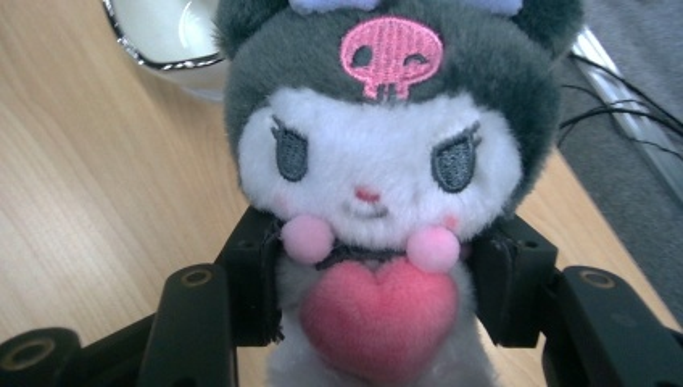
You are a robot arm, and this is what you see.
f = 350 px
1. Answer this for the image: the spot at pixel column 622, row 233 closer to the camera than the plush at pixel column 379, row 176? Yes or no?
no
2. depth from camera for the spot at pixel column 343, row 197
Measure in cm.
7.4 cm
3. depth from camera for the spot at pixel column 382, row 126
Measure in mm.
71 mm
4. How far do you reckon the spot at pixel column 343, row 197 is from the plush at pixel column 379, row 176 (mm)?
9 mm
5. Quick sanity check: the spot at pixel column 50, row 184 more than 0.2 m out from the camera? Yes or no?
yes
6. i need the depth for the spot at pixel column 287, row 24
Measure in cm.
7.1 cm
